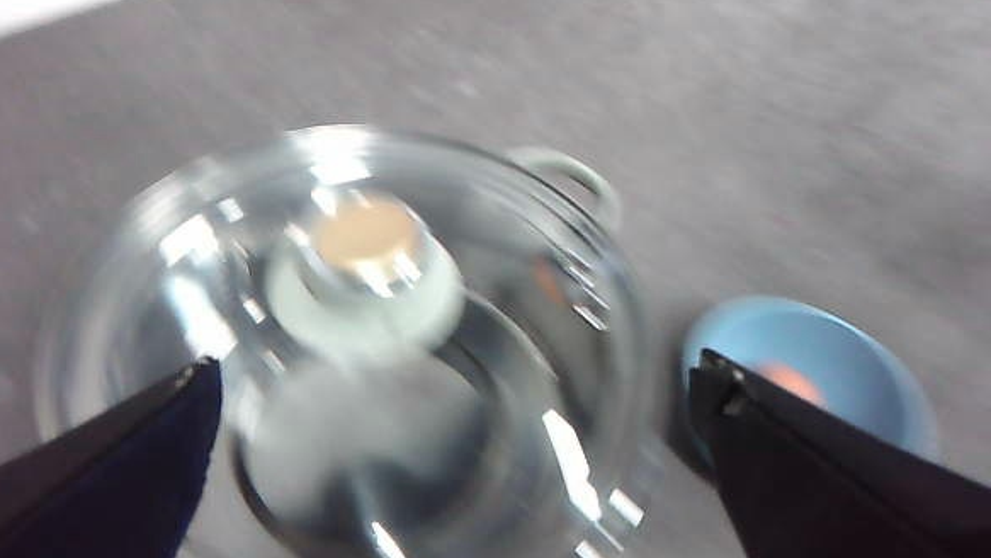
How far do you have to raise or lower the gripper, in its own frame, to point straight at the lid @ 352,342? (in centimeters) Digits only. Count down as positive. 6.7
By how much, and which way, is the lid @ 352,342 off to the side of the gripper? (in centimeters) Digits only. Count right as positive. -3.9
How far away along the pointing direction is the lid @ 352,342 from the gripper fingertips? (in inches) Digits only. 5.2
